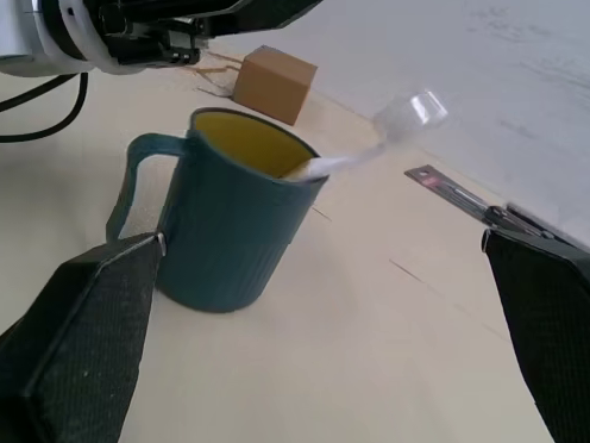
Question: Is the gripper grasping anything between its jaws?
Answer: No, the jaws are wide open and don't appear to be grasping anything.

Question: Is point <195, 236> at a shallower depth than point <584, 103>? Reply YES or NO.
Answer: YES

Question: How far off is the mug at <233, 226> from whoever took this picture? Answer in cm. Roughly is fine.
Answer: 24

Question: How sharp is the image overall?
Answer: The image is somewhat soft and a little blurry, but the main objects are still easy to make out.

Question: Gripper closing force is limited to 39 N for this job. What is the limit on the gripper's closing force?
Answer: 39 N

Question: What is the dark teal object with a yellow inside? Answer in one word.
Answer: Mug

